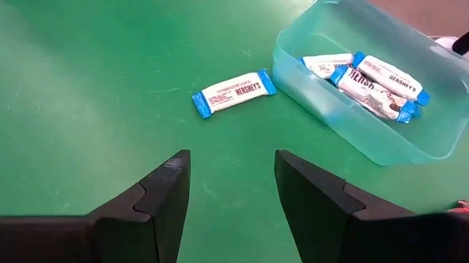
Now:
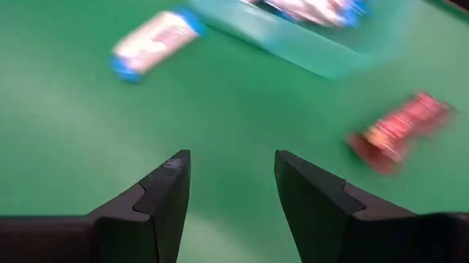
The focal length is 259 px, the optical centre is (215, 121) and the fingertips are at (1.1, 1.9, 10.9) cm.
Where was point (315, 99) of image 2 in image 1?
[361, 177]
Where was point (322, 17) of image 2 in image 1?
[381, 111]
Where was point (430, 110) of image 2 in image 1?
out of view
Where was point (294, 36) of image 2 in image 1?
[359, 118]
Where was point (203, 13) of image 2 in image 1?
[282, 79]
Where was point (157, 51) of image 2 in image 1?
[232, 99]
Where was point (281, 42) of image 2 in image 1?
[344, 120]
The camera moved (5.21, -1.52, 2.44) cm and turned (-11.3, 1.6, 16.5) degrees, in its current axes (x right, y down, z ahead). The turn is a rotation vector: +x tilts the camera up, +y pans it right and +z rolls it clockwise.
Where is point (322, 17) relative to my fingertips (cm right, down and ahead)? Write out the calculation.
Match in image 1: (381, 111)
Lens distortion: small
Corrected for the turn = (381, 111) rotated by (11.3, -1.6, -16.5) degrees = (361, 12)
Disparity in x = 361 - 322 = 39 px
Pixels from centre = 361 - 215 = 146 px
Depth = (focal length · move right - pixels from centre · move ahead) / disparity = (259 · 5.21 - 146 · 2.44) / 39 = (1349.39 - 356.24) / 39 = 993.15 / 39 = 25.5 cm
Right of the camera ≈ 10.7 cm
Down from the camera ≈ -10.3 cm
From the fingertips = (right, down, depth) - fingertips = (10.7, -10.3, 25.5) - (1.1, 1.9, 10.9) = (9.6, -12.2, 14.6) cm
Between the fingers? no
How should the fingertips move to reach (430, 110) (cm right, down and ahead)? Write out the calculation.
Match in image 1: out of view, so can't triangulate
Depth ≈ 21.7 cm
Right of the camera ≈ 18.3 cm
Down from the camera ≈ -0.9 cm
From the fingertips = (right, down, depth) - fingertips = (18.3, -0.9, 21.7) - (1.1, 1.9, 10.9) = (17.2, -2.8, 10.8) cm
Between the fingers? no
